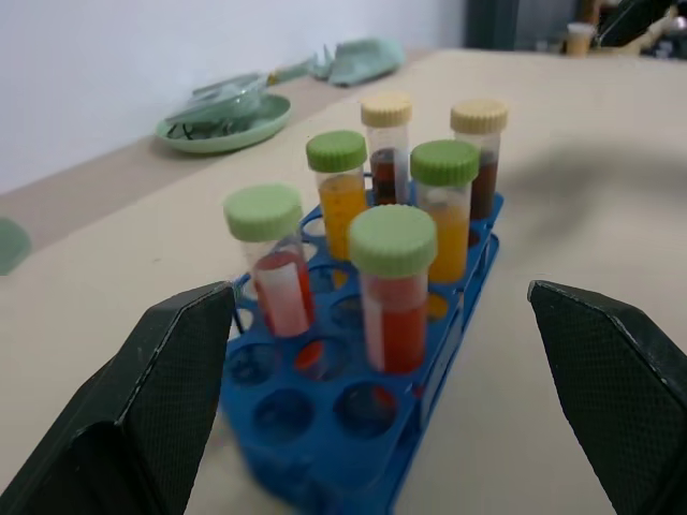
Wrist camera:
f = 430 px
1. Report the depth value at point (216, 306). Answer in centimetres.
~9.0 cm
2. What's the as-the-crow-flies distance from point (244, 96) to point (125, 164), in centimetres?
~19.0 cm
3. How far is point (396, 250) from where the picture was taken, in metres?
~0.154 m
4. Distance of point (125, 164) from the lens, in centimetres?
~57.8 cm
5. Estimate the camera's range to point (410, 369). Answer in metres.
~0.192 m
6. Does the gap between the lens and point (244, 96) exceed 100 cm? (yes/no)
no
